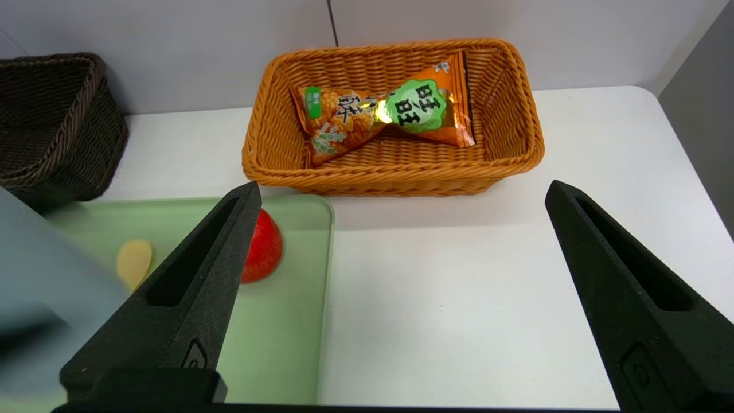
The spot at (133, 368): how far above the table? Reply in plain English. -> It's 0.304 m up.
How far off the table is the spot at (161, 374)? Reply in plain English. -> Its height is 0.304 m.
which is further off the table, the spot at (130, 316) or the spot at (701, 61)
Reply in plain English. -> The spot at (130, 316) is higher.
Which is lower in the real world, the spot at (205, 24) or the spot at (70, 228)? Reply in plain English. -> The spot at (70, 228) is lower.
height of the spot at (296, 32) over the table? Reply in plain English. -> Its height is 0.110 m.
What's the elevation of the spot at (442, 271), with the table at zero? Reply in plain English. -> It's 0.000 m up.
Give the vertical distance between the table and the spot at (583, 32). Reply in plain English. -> Its height is 0.082 m.
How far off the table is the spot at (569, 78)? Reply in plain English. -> It's 0.017 m up.
